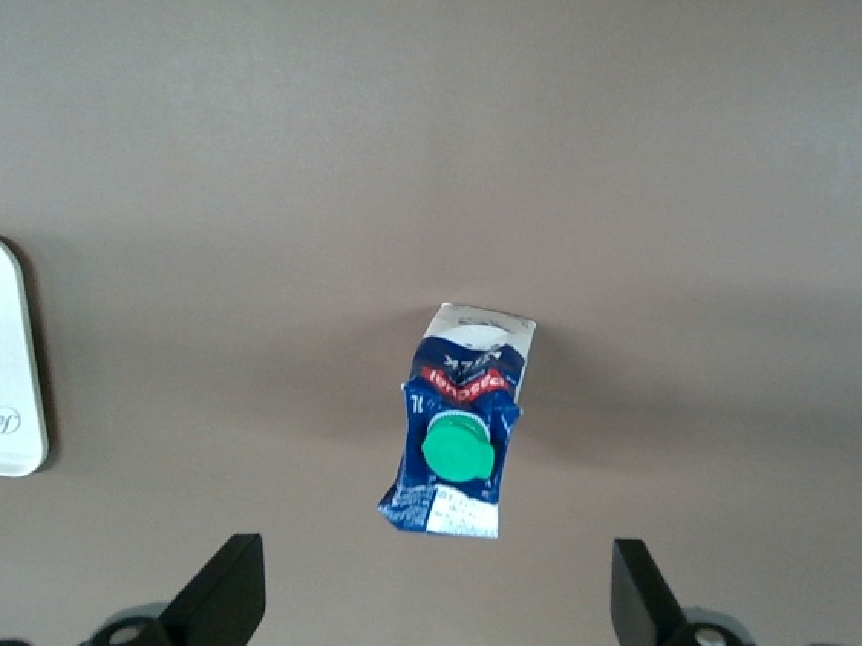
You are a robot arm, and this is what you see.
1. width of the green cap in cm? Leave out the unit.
3.3
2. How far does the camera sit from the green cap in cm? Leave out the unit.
28.2
